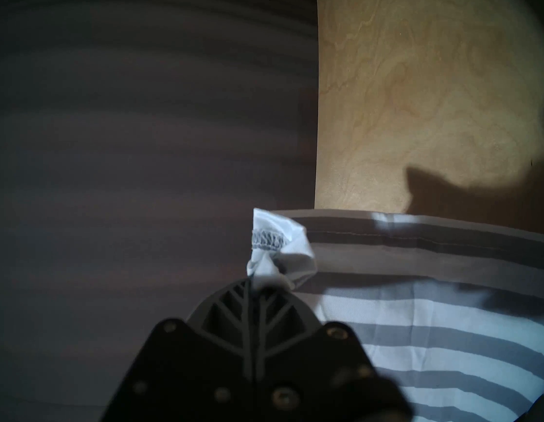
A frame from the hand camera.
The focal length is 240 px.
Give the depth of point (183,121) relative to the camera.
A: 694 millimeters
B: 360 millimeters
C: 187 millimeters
A
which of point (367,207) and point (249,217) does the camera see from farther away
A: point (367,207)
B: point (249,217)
B
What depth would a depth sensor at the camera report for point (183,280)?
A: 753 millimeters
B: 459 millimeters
A
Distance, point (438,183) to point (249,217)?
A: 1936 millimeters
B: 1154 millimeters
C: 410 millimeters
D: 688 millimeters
D
